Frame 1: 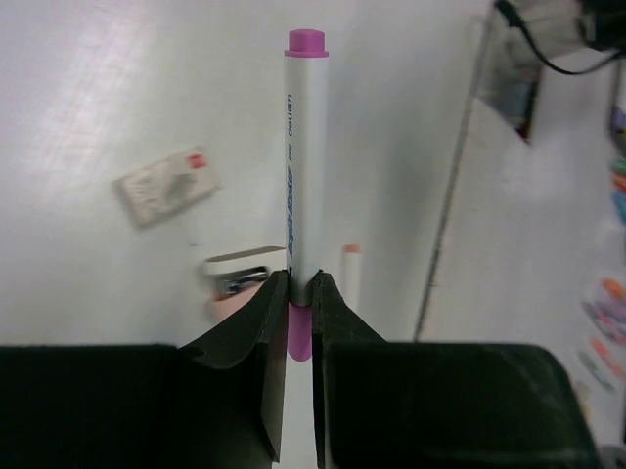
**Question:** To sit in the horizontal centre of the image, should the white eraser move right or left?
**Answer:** right

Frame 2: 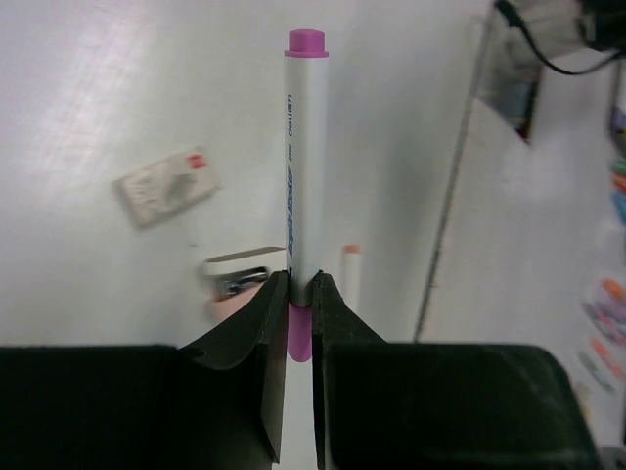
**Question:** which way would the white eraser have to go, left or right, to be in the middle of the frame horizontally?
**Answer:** right

